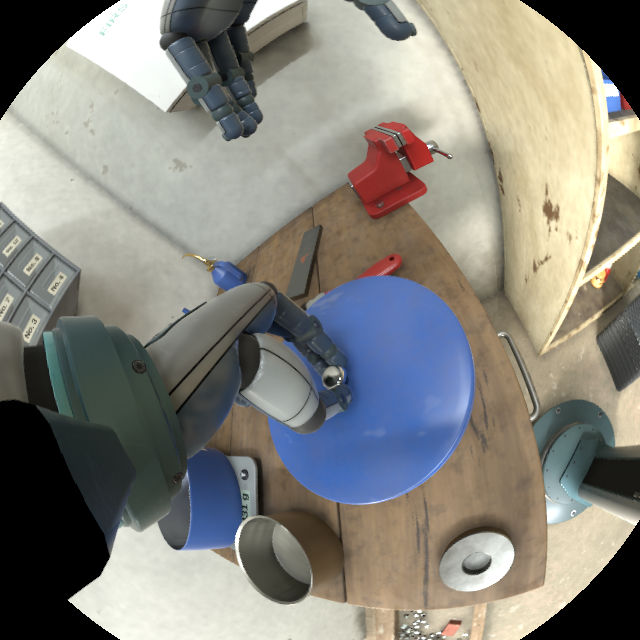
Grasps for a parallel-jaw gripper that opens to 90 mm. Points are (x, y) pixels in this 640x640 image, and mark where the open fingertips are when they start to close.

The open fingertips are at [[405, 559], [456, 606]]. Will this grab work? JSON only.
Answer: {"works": false, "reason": "misses"}

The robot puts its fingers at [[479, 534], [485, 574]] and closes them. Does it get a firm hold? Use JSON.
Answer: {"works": false, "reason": "too_narrow"}

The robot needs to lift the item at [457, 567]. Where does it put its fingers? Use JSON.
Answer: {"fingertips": [[430, 562], [524, 546]]}

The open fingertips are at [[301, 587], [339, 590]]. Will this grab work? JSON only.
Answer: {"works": false, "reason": "slips"}

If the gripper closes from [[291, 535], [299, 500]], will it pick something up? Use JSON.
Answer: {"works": true}

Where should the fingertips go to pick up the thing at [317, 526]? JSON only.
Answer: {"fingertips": [[302, 576], [338, 600]]}

